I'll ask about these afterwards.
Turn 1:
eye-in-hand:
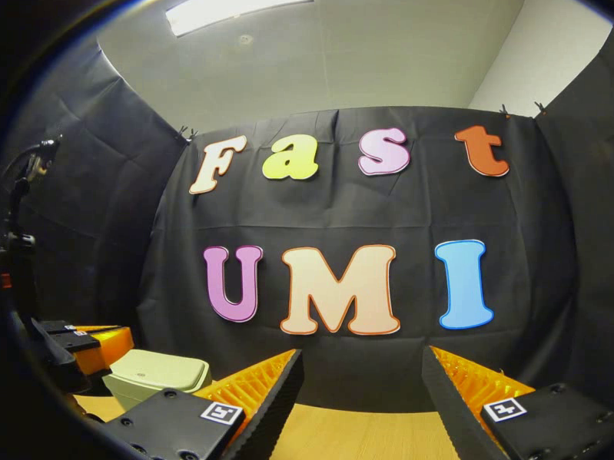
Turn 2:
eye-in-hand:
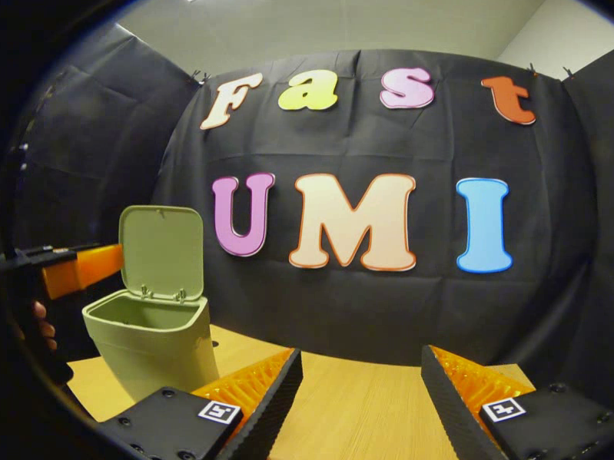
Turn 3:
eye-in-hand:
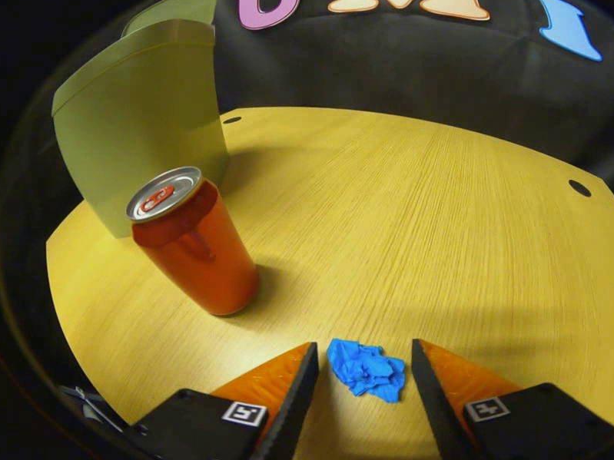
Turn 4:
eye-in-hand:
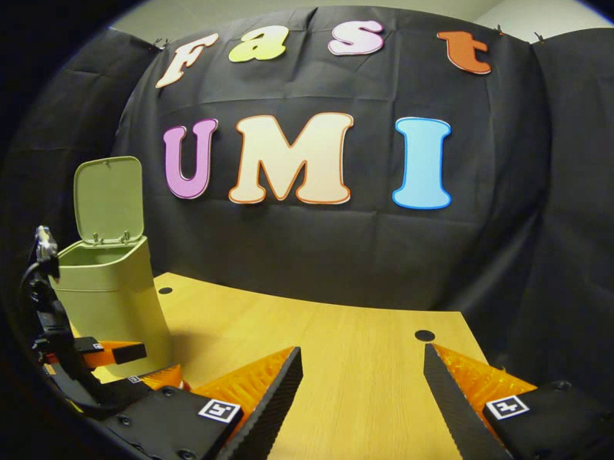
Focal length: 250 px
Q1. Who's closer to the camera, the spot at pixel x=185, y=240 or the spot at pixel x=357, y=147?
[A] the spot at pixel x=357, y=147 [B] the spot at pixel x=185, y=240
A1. [A]

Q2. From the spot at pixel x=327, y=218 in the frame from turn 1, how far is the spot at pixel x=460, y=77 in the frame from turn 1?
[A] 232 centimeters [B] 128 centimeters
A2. [A]

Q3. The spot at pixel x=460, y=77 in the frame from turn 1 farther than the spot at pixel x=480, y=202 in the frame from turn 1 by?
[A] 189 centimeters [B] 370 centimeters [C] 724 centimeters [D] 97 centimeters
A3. [D]

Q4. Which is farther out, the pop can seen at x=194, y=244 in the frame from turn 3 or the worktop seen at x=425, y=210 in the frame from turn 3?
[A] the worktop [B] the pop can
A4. [A]

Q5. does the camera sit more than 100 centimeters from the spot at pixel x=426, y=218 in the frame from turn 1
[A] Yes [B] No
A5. [B]

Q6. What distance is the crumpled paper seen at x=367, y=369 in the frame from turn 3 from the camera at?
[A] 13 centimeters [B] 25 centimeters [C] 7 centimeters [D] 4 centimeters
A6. [A]

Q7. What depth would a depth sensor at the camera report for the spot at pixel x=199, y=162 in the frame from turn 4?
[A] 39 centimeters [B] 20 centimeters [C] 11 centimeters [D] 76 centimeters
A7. [D]

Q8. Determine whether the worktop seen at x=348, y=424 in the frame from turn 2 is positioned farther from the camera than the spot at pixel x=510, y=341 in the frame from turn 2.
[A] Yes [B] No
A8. [B]

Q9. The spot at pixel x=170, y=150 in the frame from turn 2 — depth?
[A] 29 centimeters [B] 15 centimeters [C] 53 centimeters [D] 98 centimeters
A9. [D]

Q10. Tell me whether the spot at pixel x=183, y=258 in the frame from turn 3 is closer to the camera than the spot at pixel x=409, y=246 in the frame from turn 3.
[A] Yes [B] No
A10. [A]

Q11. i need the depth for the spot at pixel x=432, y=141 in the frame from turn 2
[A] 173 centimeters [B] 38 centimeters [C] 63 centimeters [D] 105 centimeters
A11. [C]

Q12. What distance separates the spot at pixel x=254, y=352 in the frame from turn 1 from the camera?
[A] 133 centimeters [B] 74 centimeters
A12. [B]

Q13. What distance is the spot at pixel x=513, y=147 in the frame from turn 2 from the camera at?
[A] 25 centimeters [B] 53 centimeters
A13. [B]

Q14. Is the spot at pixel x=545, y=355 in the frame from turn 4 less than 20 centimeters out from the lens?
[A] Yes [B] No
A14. [B]

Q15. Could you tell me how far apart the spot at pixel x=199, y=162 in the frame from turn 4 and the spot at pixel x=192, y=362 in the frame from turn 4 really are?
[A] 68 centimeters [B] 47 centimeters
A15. [A]

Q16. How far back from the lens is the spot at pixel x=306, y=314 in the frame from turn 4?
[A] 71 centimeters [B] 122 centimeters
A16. [A]

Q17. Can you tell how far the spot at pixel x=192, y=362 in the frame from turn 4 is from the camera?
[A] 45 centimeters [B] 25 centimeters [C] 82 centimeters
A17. [A]

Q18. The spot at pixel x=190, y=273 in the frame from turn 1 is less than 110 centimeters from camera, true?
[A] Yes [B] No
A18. [A]

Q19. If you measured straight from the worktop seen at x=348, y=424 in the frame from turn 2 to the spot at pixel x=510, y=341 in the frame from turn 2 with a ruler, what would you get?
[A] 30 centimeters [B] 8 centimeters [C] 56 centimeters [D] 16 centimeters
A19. [C]

